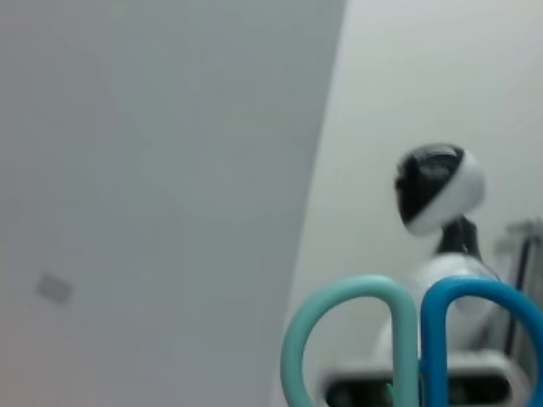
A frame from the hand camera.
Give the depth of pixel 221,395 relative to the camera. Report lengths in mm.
816 millimetres.
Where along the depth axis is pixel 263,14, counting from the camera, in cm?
84 centimetres.
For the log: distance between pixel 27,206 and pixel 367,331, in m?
1.90 metres.
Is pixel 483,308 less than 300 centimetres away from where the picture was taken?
Yes.
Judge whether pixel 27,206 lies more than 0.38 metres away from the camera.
Yes.
